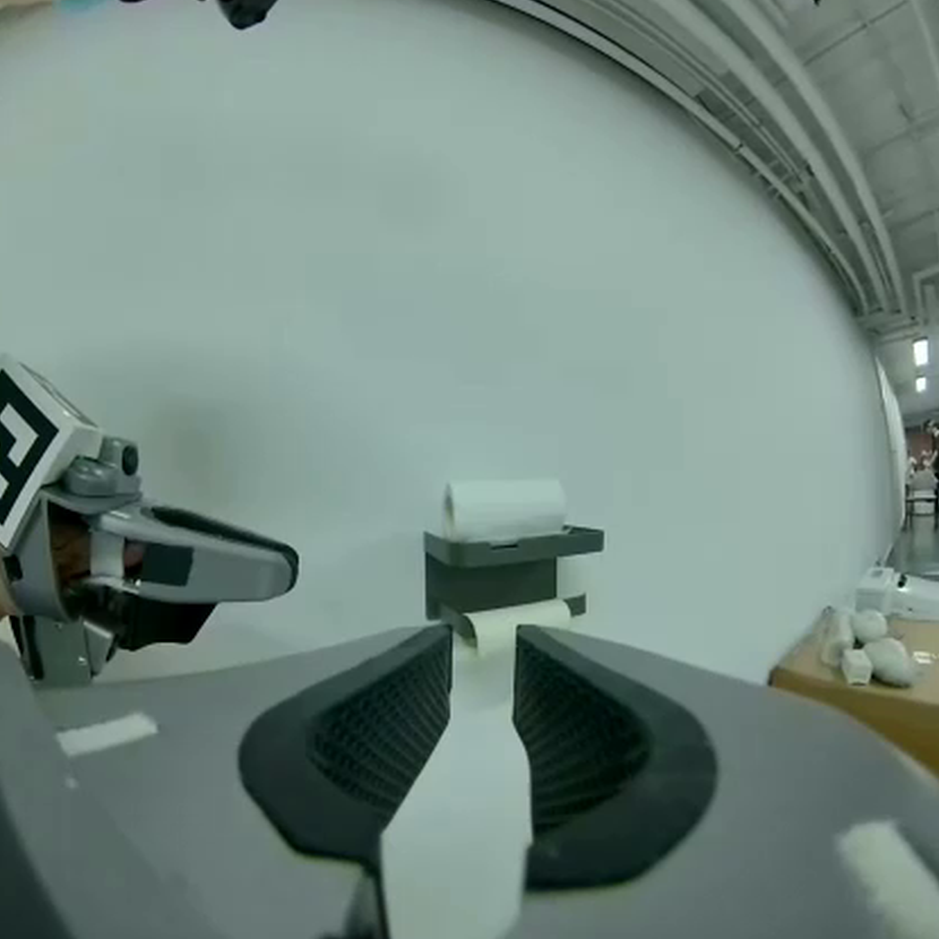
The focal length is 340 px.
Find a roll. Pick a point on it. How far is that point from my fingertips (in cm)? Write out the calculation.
Where the fingertips would meet: pixel (465, 624), depth ≈ 10.7 cm
Roll: pixel (505, 507), depth ≈ 29.9 cm
Ahead = object depth − fingertip depth = 29.9 − 10.7 = 19.2 cm
Right of the fingertips ≈ 2.4 cm
Down from the fingertips ≈ -1.4 cm
Straight-line distance = √(ahead² + right² + down²) = √(19.2² + 2.4² + (-1.4)²) = 19.4 cm
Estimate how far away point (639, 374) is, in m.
0.473
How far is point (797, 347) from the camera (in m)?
0.749
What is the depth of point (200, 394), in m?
0.269
